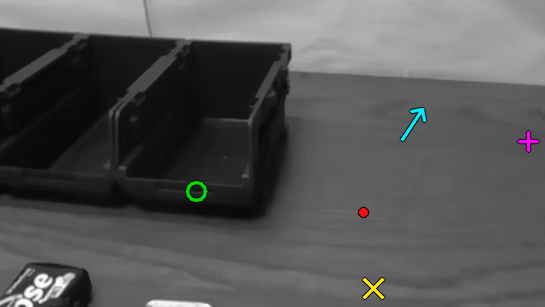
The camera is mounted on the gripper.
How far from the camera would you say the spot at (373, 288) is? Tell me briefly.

From the lens, the spot at (373, 288) is about 32.9 cm away.

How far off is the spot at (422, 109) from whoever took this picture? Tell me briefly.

The spot at (422, 109) lies at roughly 54.1 cm from the camera.

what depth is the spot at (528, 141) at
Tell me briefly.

The spot at (528, 141) appears at a camera distance of 47.9 cm.

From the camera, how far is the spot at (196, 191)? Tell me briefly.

Relative to the camera, the spot at (196, 191) sits at a depth of 38.1 cm.

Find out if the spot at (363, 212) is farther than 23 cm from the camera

Yes

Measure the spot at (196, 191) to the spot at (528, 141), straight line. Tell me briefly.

The real-world distance between the spot at (196, 191) and the spot at (528, 141) is approximately 31.8 cm.

